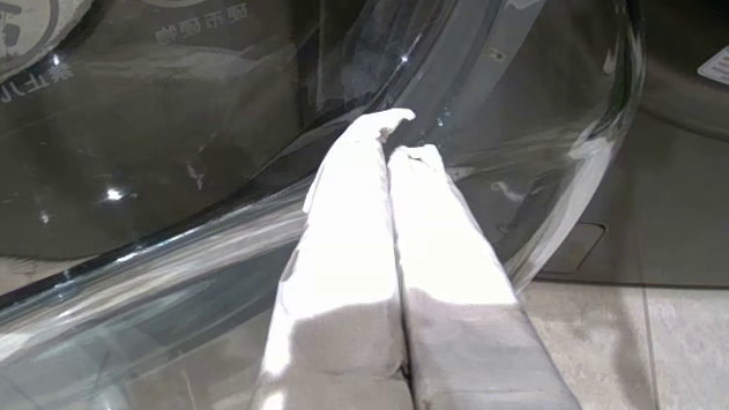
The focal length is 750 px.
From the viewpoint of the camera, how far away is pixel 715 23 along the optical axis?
1.774 ft

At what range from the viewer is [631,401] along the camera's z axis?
0.786 metres

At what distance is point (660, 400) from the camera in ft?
2.580

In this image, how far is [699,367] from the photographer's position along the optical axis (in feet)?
2.634

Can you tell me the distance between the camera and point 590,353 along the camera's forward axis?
80.6 centimetres
